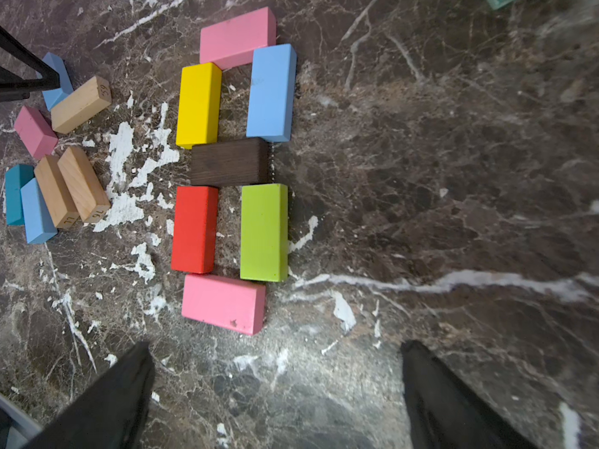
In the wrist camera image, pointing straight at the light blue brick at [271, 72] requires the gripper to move up.
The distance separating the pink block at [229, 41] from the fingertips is eight inches.
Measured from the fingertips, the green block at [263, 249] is four inches away.
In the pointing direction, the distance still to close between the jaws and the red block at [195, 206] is five inches.
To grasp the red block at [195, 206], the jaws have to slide left.
